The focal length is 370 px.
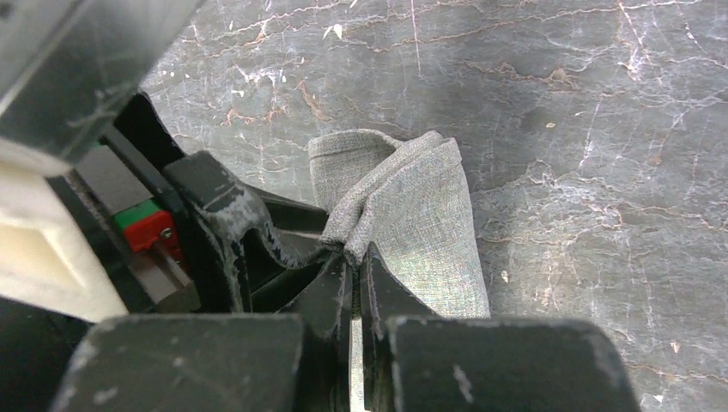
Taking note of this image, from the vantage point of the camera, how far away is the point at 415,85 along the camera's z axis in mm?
192

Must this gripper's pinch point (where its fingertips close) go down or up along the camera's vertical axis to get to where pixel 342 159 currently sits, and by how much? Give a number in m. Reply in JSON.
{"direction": "up", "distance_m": 0.040}

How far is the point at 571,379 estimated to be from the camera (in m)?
0.031

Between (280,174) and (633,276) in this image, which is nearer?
(633,276)

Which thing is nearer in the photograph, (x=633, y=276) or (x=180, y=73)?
(x=633, y=276)

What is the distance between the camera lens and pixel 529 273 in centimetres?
17.7

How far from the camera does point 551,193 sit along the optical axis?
6.78 inches

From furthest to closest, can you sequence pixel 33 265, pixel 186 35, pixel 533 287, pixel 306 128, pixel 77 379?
pixel 186 35, pixel 306 128, pixel 533 287, pixel 33 265, pixel 77 379

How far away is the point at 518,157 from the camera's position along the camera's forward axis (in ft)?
0.579

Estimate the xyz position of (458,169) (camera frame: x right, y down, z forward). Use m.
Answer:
(0.043, -0.017, 0.164)

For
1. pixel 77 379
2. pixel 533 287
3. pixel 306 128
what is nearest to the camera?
pixel 77 379

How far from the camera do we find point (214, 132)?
0.241 metres

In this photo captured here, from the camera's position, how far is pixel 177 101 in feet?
0.823

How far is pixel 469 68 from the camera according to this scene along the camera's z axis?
0.183 meters

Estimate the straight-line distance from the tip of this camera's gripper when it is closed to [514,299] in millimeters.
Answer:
87

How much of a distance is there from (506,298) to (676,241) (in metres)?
0.074

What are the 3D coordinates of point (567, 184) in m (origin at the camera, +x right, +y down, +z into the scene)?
(0.094, -0.011, 0.170)

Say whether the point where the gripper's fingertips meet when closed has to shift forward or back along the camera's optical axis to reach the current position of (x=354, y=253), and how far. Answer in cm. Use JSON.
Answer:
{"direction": "back", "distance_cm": 2.4}

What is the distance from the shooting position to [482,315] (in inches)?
7.12

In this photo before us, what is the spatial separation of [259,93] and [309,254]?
14.4cm

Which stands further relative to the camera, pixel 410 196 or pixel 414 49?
pixel 414 49

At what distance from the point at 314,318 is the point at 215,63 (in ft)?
0.707

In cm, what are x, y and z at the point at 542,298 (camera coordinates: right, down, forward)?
(8.6, 4.3, 17.6)

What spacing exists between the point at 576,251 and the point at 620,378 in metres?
0.158

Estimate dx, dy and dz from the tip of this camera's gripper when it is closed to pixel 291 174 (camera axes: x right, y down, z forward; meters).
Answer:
(-0.041, -0.036, 0.072)

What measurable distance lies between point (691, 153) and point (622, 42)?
5.5 centimetres

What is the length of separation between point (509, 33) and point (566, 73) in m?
0.033
